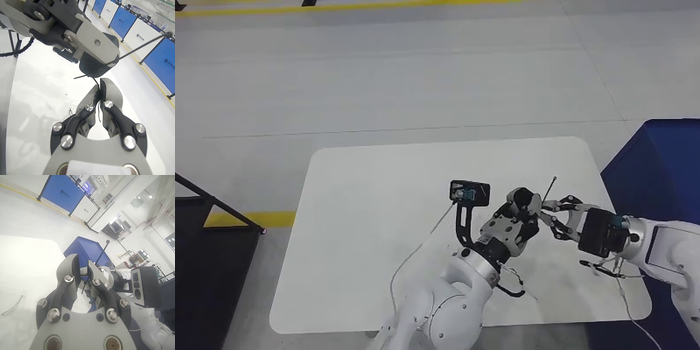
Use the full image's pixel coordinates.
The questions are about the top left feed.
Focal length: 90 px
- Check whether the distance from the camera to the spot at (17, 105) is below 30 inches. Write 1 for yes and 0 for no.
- 1
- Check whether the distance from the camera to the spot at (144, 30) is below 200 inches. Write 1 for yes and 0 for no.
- 1
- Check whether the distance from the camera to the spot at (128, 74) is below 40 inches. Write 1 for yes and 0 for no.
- 0
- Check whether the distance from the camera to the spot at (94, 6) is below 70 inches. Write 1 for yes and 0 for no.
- 0
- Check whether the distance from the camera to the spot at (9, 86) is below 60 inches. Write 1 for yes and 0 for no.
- 1
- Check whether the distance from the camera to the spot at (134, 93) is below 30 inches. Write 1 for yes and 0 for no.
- 0
